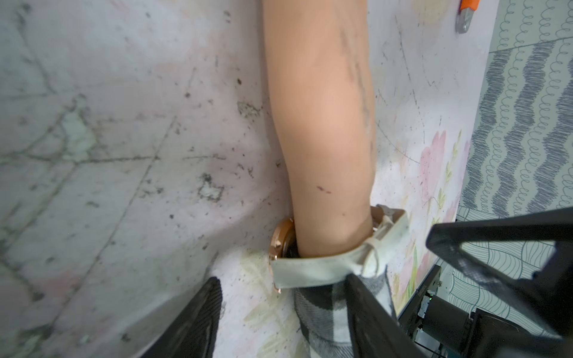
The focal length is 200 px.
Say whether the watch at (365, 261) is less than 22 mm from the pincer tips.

no

